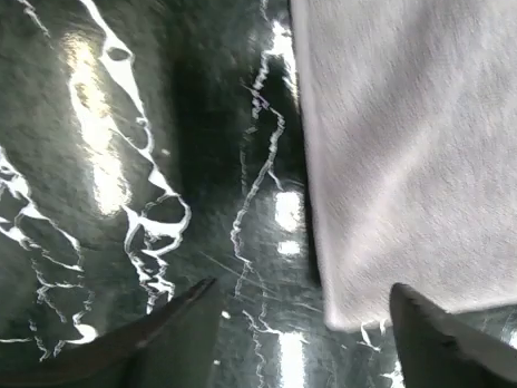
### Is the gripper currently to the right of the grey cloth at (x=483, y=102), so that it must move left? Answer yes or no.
No.

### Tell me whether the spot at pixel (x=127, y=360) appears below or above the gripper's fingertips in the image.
Below.

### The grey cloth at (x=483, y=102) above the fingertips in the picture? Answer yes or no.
Yes.

